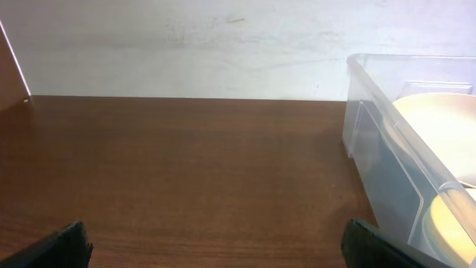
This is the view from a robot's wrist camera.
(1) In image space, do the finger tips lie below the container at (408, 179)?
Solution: Yes.
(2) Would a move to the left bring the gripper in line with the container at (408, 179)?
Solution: No.
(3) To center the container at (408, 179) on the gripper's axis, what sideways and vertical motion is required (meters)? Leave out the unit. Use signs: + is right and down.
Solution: (0.161, 0.057)
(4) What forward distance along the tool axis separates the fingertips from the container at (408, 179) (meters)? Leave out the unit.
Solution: 0.116
